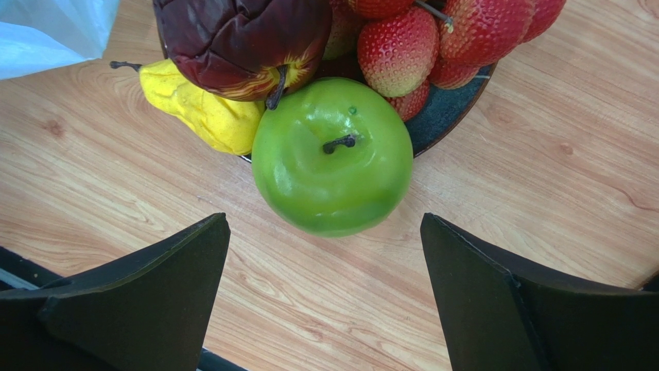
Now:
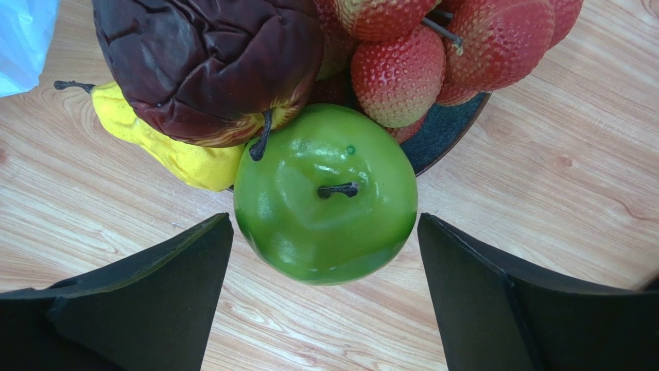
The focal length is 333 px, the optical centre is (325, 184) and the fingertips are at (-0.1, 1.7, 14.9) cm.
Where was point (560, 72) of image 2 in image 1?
[559, 64]
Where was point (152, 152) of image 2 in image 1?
[186, 119]
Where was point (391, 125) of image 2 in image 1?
[389, 94]
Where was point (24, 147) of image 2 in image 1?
[78, 123]
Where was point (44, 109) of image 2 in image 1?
[97, 91]
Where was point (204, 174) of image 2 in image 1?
[228, 135]
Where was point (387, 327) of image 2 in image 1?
[392, 307]
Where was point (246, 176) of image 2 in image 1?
[263, 132]
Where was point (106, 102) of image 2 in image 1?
[151, 77]
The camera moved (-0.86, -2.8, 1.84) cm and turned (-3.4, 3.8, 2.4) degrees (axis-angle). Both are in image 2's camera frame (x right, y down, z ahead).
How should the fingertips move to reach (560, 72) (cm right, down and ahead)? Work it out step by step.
In image 1: (559, 64)
Lens distortion: small
Without the rotation = (559, 64) rotated by (3.4, -3.8, -2.4) degrees = (527, 38)
Disparity in y = 38 − 72 = -34 px
Pixels from centre = 38 − 184 = -146 px
Depth = (focal length × move down − pixels from centre × move ahead) / disparity = (333 × (-2.8) − (-146) × 1.84) / (-34) = (-932.4 − (-268.64)) / (-34) = -663.76 / (-34) = 19.5 cm
Right of the camera ≈ 14.0 cm
Down from the camera ≈ -6.6 cm
Offset = (right, down, depth) − fingertips = (14.0, -6.6, 19.5) − (-0.1, 1.7, 14.9) = (14.1, -8.3, 4.6) cm
Between the fingers? no
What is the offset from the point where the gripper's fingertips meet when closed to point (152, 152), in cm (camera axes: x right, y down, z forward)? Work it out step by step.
In image 1: (186, 119)
Lens distortion: small
Without the rotation = (186, 119) rotated by (3.4, -3.8, -2.4) degrees = (154, 102)
Disparity in y = 102 − 152 = -50 px
Pixels from centre = 102 − 184 = -82 px
Depth = (focal length × move down − pixels from centre × move ahead) / disparity = (333 × (-2.8) − (-82) × 1.84) / (-50) = (-932.4 − (-150.88)) / (-50) = -781.52 / (-50) = 15.6 cm
Right of the camera = (x − centre x) × depth / focal length = (152 − 325) × 15.6 / 333 = -8.1 cm
Down from the camera = (y − centre y) × depth / focal length = (152 − 184) × 15.6 / 333 = -1.5 cm
Offset = (right, down, depth) − fingertips = (-8.1, -1.5, 15.6) − (-0.1, 1.7, 14.9) = (-8.0, -3.2, 0.7) cm
Between the fingers? no
